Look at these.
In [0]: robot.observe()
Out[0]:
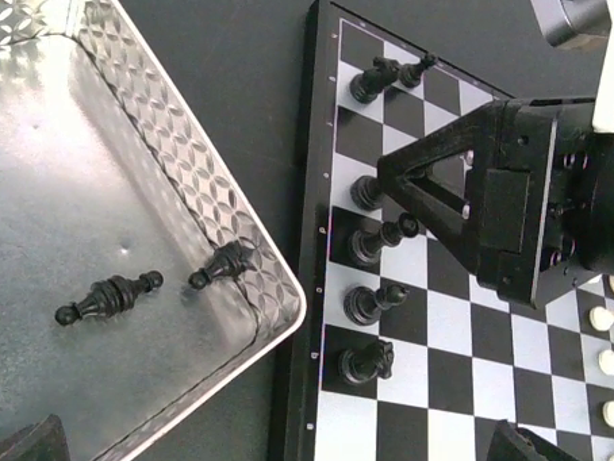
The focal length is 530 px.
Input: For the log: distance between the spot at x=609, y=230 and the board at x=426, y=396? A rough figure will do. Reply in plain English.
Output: I'd say 13 cm.
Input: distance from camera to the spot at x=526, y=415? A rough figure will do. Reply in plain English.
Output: About 30 cm.
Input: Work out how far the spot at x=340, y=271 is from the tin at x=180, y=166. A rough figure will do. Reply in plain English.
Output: Looks like 9 cm.
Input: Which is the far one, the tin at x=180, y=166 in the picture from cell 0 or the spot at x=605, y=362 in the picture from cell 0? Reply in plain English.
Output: the spot at x=605, y=362 in the picture from cell 0
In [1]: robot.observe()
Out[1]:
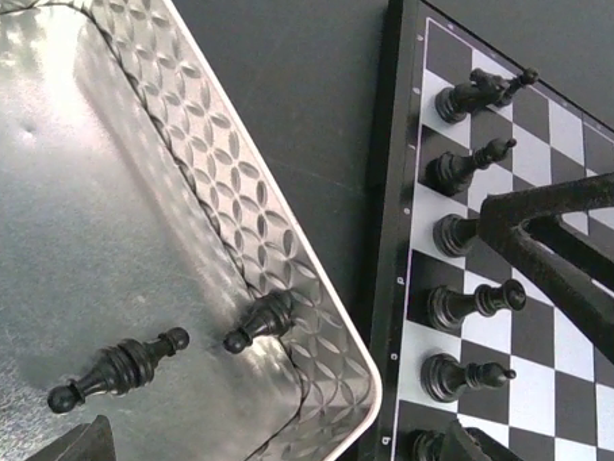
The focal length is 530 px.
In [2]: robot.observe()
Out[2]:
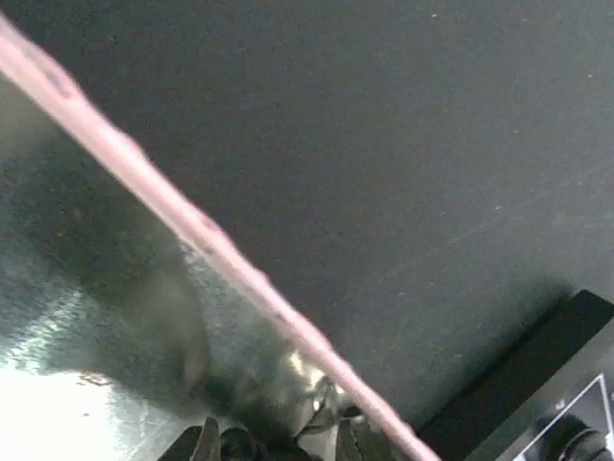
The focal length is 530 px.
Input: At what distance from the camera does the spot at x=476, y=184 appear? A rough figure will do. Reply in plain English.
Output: 12 cm or so.
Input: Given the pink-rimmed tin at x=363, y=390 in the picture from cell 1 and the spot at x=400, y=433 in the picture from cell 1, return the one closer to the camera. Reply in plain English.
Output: The pink-rimmed tin at x=363, y=390 in the picture from cell 1, it seems.
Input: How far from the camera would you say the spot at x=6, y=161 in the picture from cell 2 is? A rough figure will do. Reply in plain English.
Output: 7 cm.
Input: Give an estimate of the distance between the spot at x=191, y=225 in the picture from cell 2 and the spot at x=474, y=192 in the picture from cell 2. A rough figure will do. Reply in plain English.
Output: Roughly 7 cm in a straight line.
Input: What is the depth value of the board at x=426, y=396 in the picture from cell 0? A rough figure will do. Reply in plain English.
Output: Looks like 27 cm.
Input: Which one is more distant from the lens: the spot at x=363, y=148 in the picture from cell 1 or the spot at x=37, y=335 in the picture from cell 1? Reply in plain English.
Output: It's the spot at x=363, y=148 in the picture from cell 1.
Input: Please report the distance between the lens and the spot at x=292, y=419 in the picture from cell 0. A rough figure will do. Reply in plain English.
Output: It's 23 cm away.
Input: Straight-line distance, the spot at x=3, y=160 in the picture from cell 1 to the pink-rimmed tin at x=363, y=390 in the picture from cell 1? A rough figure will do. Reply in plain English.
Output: Close to 13 cm.
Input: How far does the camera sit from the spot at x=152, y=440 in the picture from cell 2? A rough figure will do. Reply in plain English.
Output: I'd say 10 cm.
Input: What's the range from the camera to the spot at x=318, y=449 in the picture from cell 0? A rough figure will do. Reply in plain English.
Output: Somewhere near 23 cm.
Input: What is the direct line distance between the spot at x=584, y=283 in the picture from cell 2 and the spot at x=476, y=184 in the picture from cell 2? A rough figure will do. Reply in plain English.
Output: It comes to 6 cm.
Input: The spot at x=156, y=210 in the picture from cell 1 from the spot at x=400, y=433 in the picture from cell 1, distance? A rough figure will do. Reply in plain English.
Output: The distance is about 12 cm.
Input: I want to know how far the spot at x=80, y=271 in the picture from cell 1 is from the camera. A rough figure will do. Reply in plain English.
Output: I'd say 16 cm.
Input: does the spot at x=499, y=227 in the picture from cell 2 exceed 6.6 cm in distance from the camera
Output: yes
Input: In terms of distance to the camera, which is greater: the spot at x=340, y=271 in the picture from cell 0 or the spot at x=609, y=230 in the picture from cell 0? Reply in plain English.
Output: Looks like the spot at x=340, y=271 in the picture from cell 0.
